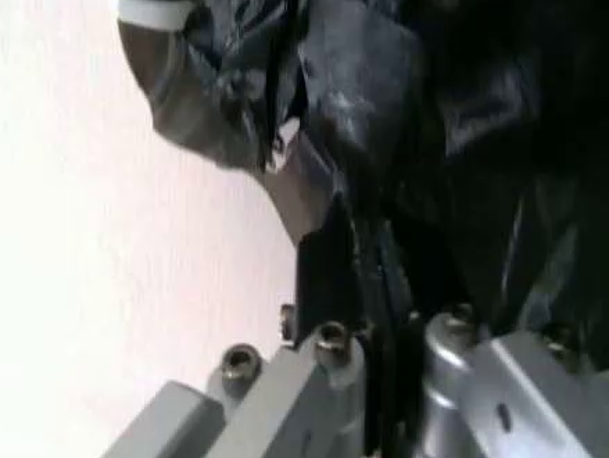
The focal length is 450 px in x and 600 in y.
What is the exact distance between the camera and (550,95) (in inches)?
4.83

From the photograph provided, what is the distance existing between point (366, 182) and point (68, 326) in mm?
263

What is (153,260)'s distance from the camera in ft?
0.818

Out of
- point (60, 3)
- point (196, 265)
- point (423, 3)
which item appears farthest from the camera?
point (196, 265)

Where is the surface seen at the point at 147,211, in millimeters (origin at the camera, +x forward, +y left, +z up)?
(232, 81, 7)

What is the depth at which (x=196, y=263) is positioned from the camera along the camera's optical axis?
0.239 m

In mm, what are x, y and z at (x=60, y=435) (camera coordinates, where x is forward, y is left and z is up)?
(398, 215, -136)

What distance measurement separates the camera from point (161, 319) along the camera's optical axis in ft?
0.896

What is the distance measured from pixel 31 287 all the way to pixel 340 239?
10.32 inches

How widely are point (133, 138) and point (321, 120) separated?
0.119 metres

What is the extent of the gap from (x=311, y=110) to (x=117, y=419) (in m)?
0.298

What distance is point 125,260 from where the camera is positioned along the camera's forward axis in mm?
257

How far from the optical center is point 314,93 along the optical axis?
130mm

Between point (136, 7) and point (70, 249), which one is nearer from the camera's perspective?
point (136, 7)

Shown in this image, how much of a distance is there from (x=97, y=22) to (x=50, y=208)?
4.15 inches

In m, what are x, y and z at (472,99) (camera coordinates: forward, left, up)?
(0.126, -0.048, 0.028)

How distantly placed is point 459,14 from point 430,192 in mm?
38

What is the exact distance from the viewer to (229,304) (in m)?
0.247

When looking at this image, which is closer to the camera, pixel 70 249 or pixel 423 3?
pixel 423 3

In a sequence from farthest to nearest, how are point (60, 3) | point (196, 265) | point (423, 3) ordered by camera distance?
point (196, 265)
point (60, 3)
point (423, 3)

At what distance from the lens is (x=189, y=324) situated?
266 millimetres

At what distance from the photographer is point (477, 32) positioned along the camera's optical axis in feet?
0.395

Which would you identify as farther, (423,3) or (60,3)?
(60,3)
